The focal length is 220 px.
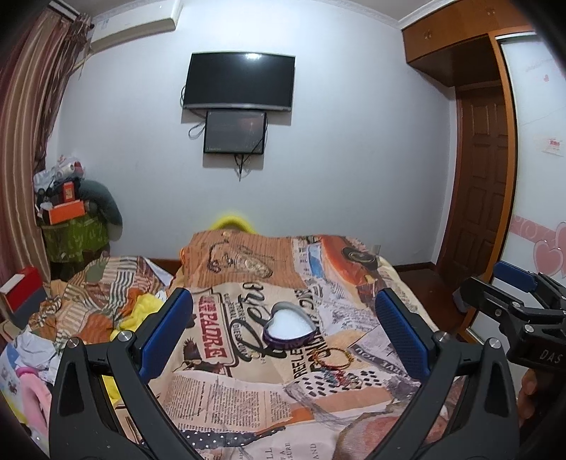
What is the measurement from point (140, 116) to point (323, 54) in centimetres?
145.4

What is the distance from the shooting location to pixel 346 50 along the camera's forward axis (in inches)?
50.15

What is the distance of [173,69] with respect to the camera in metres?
1.119

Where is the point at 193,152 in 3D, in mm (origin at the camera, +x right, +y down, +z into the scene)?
(-622, -521, 1344)

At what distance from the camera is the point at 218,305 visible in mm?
437

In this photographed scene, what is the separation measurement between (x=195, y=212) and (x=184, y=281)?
0.953 m

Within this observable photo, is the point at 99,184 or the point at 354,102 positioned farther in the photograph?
the point at 354,102

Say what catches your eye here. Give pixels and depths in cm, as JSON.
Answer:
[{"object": "bed", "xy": [248, 396], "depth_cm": 23.6}, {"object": "heart-shaped box", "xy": [288, 327], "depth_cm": 39.4}]

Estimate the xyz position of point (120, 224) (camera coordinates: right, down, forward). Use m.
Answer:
(-1.280, -0.027, 1.360)

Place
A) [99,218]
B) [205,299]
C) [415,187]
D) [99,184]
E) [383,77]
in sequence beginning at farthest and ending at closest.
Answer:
[415,187] → [383,77] → [99,218] → [99,184] → [205,299]

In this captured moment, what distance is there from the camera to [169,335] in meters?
0.081

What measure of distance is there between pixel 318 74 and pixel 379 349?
1.690 metres

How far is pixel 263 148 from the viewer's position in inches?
53.91

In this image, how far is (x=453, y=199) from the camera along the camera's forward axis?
1.708m

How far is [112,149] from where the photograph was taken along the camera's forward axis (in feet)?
3.915

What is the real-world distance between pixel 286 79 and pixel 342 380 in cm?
158.8

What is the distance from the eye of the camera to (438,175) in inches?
68.74

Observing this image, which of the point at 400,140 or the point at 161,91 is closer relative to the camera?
the point at 161,91
